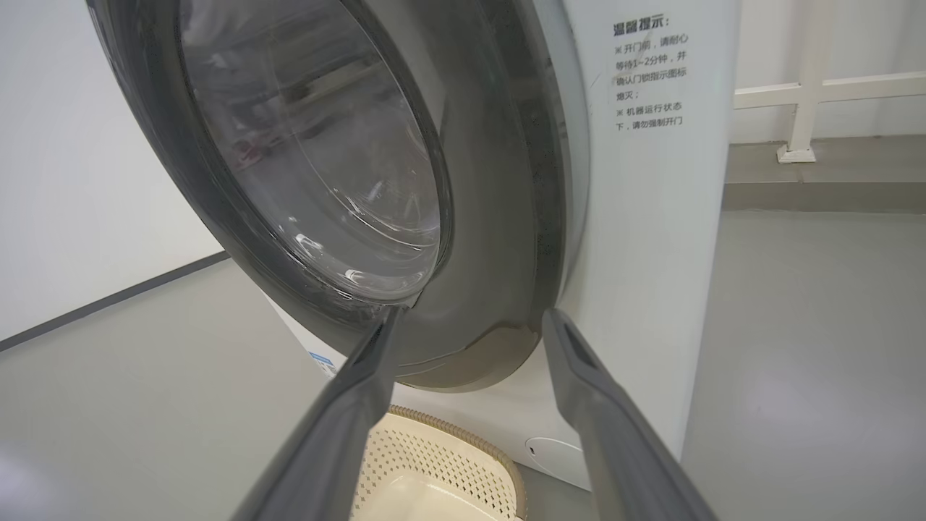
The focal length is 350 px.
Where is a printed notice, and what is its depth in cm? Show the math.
Location: (651, 64)
Edge pixels: (610, 72), (688, 74)
Apparent size = sqrt((688 - 610)**2 + (74 - 72)**2) = 78 px
Physical size ~ 3.2 cm
Distance = focal length * physical size / apparent size = 350 * 3.2 / 78 = 14.4 cm
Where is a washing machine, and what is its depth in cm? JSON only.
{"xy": [445, 158], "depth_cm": 18.2}
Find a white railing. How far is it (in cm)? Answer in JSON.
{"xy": [814, 91], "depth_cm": 69.5}
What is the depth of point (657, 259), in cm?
20.1
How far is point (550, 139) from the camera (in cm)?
14.9
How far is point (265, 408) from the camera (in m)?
0.71
